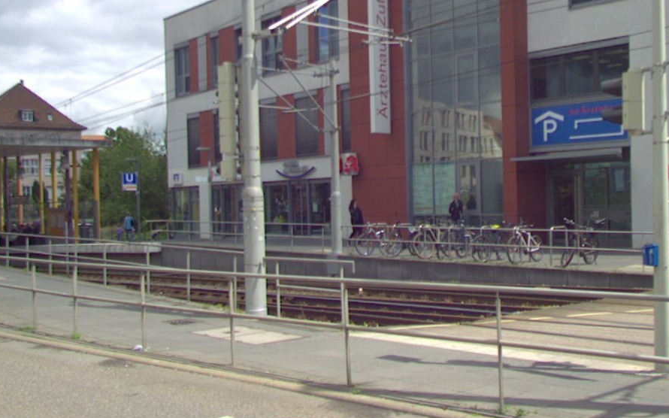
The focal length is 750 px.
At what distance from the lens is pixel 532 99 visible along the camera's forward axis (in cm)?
2577

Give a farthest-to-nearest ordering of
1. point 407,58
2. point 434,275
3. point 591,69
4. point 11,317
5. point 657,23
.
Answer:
point 407,58, point 591,69, point 434,275, point 11,317, point 657,23

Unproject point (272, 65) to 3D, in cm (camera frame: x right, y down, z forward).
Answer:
(-293, -671, 3584)

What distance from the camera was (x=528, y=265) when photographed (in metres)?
19.8

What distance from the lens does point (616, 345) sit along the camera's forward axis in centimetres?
894

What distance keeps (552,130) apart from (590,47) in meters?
2.84

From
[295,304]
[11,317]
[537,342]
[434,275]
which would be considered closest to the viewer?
[537,342]

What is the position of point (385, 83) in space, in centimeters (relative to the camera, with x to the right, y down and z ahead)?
(198, -465, 2873)

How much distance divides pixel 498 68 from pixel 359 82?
6405mm

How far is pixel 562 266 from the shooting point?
1937 centimetres

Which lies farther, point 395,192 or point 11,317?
point 395,192

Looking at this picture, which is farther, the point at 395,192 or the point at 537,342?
the point at 395,192

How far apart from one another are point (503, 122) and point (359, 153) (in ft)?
22.2

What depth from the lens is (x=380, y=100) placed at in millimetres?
28549

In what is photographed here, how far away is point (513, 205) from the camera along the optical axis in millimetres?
25297

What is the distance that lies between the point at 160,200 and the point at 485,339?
5331 cm

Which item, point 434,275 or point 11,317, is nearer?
point 11,317

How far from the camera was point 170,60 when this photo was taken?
42.7 metres

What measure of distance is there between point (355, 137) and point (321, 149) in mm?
3254

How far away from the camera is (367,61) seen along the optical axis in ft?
97.7

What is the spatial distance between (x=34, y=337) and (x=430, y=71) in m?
20.7

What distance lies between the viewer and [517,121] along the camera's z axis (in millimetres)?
25256

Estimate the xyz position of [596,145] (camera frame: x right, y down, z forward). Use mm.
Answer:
(8412, -1974, 24100)
